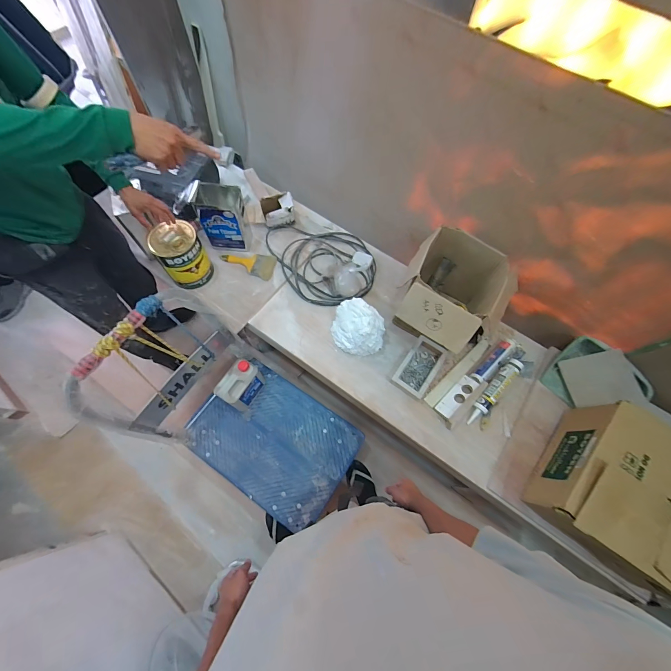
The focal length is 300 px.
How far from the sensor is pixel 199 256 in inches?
42.64

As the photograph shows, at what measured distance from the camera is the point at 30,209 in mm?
724

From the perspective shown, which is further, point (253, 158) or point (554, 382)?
point (253, 158)

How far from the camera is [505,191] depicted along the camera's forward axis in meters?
0.910

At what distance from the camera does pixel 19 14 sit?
105.3cm

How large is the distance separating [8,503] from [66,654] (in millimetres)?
1039

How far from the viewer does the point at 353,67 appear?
0.945 meters

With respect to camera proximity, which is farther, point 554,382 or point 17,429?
point 17,429

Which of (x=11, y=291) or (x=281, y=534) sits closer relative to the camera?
(x=281, y=534)

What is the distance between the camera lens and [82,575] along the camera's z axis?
91.8 centimetres

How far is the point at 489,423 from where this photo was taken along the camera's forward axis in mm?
1055

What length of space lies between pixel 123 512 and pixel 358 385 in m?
1.167

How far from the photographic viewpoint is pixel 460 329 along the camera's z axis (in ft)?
2.902

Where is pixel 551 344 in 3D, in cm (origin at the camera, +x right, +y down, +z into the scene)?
(82.8, 3.4, 116.7)

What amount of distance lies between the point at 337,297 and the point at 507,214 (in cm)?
62.4

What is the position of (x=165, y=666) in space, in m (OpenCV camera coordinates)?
(-0.468, 0.909, 0.836)

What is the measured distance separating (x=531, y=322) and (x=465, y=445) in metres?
0.540

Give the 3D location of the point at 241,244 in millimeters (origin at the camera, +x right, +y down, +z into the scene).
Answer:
(-372, -361, 1203)

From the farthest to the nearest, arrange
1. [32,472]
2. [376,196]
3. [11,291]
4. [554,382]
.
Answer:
[11,291], [32,472], [376,196], [554,382]

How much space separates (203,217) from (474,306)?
1036 mm

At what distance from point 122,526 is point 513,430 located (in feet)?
5.262

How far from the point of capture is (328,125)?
114.9 centimetres

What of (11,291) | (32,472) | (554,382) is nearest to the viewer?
(554,382)
